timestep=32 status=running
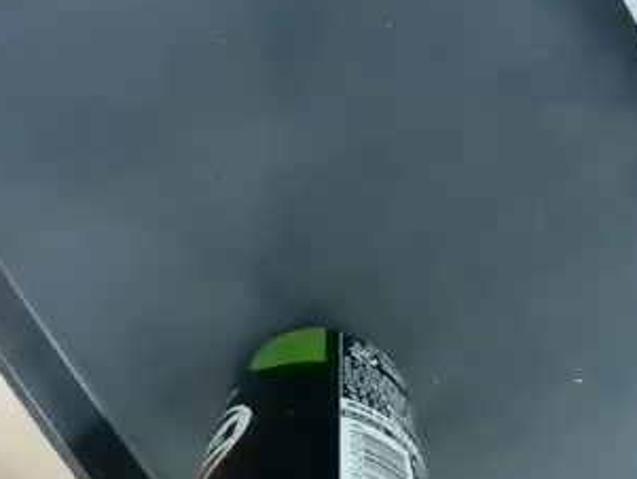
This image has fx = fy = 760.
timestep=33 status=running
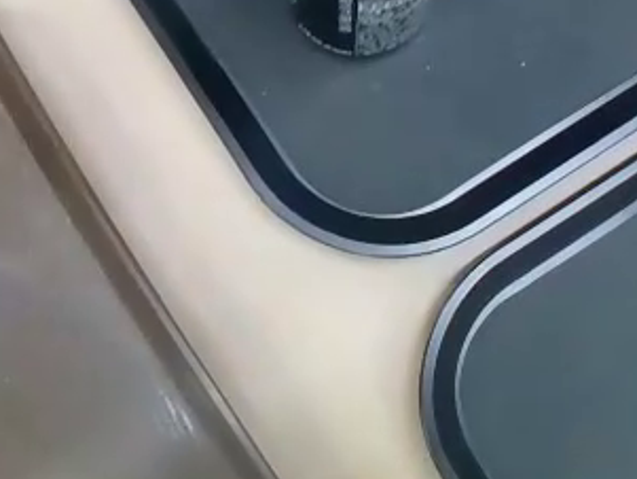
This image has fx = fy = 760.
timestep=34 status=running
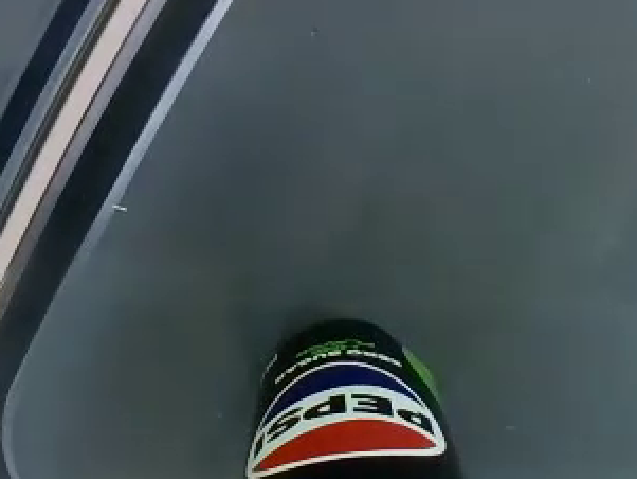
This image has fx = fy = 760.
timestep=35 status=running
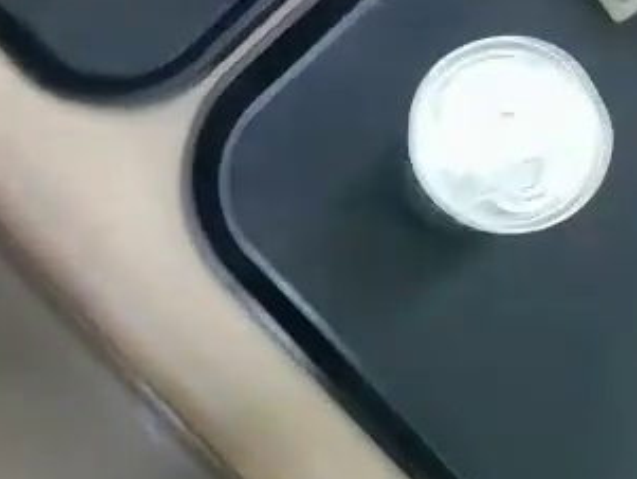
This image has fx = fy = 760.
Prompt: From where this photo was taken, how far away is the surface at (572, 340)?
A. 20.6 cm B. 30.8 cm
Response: B

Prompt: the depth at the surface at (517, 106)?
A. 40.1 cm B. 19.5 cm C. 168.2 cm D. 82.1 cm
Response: B

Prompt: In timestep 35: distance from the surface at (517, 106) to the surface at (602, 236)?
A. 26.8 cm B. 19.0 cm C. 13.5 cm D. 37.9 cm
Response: C

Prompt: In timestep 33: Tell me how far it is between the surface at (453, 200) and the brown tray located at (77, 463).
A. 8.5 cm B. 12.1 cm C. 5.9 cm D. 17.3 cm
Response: D

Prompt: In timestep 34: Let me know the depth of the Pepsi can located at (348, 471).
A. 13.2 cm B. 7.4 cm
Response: A

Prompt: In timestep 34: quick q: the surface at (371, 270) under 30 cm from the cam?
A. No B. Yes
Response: B

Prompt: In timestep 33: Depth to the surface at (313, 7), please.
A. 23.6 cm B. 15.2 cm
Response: A

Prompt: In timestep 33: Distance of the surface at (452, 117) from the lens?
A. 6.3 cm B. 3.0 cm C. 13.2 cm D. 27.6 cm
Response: D

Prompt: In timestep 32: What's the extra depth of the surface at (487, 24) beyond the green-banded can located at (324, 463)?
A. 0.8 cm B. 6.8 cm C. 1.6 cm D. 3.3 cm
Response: B

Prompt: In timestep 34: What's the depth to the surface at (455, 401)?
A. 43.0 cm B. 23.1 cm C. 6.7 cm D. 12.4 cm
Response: B

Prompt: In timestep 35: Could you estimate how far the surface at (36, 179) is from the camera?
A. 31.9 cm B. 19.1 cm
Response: A

